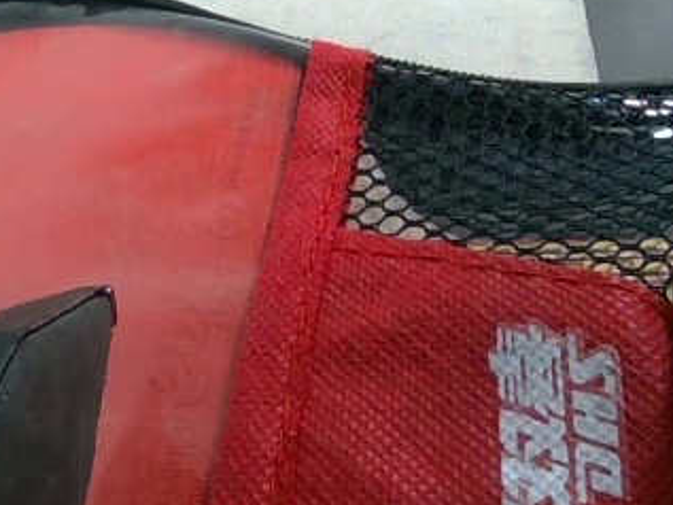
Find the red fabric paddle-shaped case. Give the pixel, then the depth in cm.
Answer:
(442, 399), 10.3 cm

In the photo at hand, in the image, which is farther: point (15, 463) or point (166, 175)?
point (166, 175)

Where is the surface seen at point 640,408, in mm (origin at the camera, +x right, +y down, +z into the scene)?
(36, 19, 102)

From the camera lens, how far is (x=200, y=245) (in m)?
0.129

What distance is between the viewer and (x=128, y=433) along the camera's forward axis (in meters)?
0.114

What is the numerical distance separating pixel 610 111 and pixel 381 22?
0.247ft

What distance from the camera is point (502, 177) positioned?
0.410 feet

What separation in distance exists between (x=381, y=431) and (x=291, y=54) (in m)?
0.076

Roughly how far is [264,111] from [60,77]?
47 mm

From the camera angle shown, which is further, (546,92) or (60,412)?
(546,92)

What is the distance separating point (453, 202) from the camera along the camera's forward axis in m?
0.123

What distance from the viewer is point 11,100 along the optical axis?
0.155 meters

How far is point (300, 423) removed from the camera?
4.12 inches

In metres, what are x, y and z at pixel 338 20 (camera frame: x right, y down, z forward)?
(0.000, -0.054, 0.192)

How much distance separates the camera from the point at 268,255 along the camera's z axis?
11.5 centimetres

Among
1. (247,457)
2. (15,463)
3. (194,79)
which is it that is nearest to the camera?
(15,463)

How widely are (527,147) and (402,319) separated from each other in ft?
0.127

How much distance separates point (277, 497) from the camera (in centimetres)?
10.0
